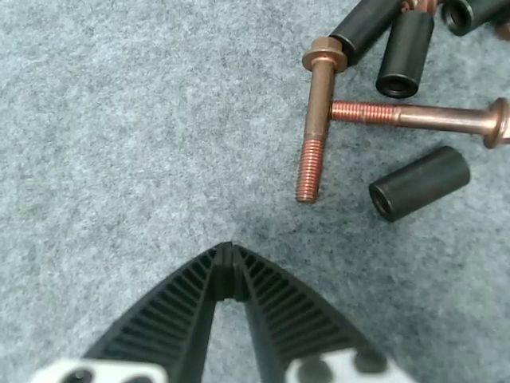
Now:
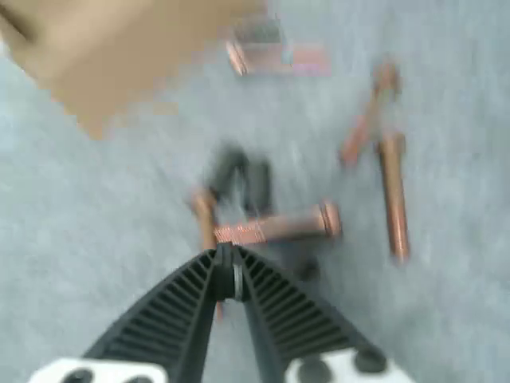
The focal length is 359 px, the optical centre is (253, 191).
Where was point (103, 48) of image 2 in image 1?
out of view
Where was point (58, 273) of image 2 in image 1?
[120, 99]
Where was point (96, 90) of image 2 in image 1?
out of view
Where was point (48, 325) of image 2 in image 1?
[100, 157]
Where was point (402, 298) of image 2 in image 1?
out of view
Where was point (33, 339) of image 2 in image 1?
[82, 167]
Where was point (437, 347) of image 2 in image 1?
out of view
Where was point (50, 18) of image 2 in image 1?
out of view
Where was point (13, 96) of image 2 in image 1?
out of view
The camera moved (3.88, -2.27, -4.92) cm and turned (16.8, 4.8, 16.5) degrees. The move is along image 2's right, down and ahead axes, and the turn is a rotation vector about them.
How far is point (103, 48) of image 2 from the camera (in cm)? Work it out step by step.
Same point in image 1: out of view, so can't triangulate
Estimated depth: about 24.2 cm
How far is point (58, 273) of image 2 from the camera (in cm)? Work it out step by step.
Same point in image 1: (120, 99)
Lens distortion: small
Without the rotation = (120, 99) rotated by (-16.8, -4.8, -16.5) degrees = (81, 250)
Shift in x = 81 - 58 = 23 px
Pixels from centre = 81 - 253 = -172 px
Depth = (focal length * move right - pixels from centre * move ahead) / shift = (359 * 3.88 - (-172) * (-4.92)) / 23 = (1392.92 - 846.24) / 23 = 546.68 / 23 = 23.8 cm
